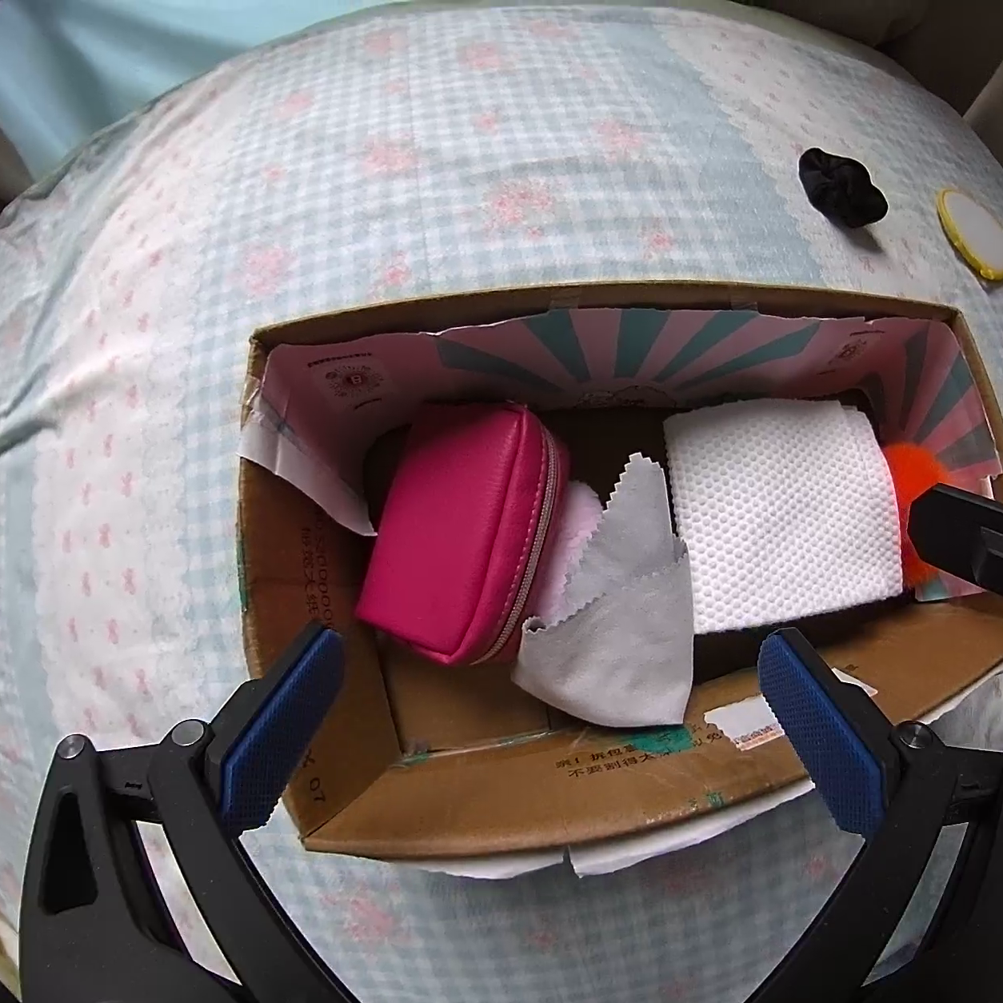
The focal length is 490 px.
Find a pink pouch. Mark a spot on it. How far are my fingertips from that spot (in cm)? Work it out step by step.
Where the fingertips would meet: at (554, 617), depth ≈ 13.1 cm
Pink pouch: at (471, 507), depth ≈ 17.7 cm
Forward = object depth − fingertip depth = 17.7 − 13.1 = 4.6 cm
Right of the fingertips ≈ -3.0 cm
Down from the fingertips ≈ -2.8 cm
Distance = √(forward² + right² + down²) = √(4.6² + (-3.0)² + (-2.8)²) = 6.2 cm
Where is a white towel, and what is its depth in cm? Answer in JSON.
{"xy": [782, 489], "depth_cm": 19.6}
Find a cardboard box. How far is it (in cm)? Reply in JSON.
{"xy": [426, 760], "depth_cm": 18.9}
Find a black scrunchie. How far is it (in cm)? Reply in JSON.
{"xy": [840, 189], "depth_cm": 28.0}
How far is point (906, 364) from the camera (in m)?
0.218
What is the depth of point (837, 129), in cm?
33.1
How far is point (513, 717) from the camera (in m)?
0.213
